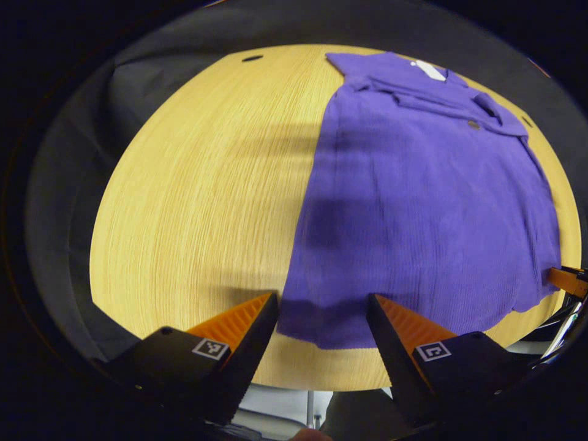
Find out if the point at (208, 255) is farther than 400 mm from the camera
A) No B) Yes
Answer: A
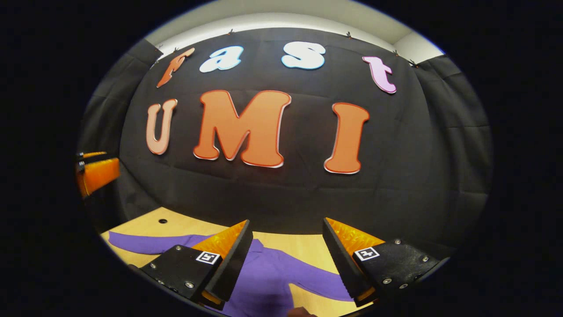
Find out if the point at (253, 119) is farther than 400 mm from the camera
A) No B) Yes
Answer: B
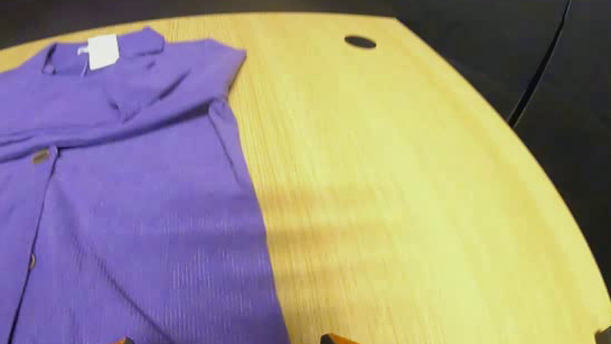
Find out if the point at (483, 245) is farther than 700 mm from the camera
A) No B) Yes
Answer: A
